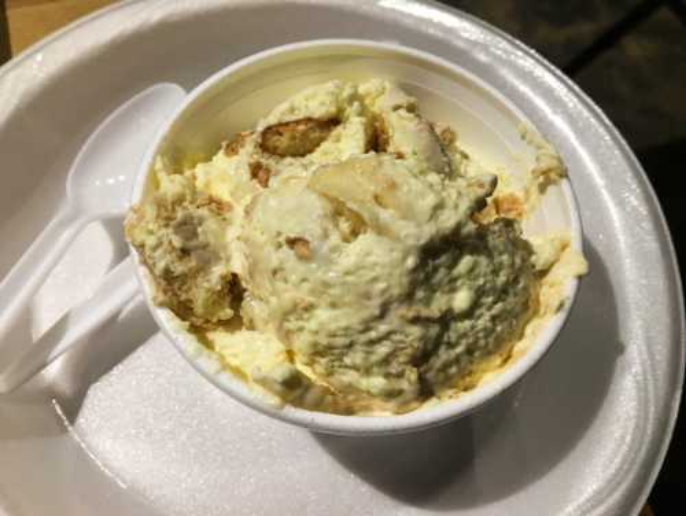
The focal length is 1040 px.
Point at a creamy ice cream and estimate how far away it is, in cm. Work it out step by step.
Pixel: (353, 253)
Edge pixels: (126, 228), (579, 273)
Size in pixels = √((579 − 126)² + (273 − 228)²) = 455 px
True size ≈ 8.6 cm
Distance from the camera = focal length × true size / size in pixels = 1040 × 8.6 / 455 = 19.7 cm
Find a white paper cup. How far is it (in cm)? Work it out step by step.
Pixel: (436, 102)
Edge pixels: (247, 61), (523, 373)
Size in pixels = √((523 − 247)² + (373 − 61)²) = 417 px
True size ≈ 9.0 cm
Distance from the camera = focal length × true size / size in pixels = 1040 × 9.0 / 417 = 22.4 cm
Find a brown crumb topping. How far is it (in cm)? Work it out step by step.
Pixel: (297, 136)
Edge pixels: (259, 146), (339, 122)
Size in pixels = √((339 − 259)² + (146 − 122)²) = 84 px
True size ≈ 1.7 cm
Distance from the camera = focal length × true size / size in pixels = 1040 × 1.7 / 84 = 21.0 cm
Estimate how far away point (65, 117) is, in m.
0.25
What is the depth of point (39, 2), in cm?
27.0
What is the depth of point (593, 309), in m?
0.24
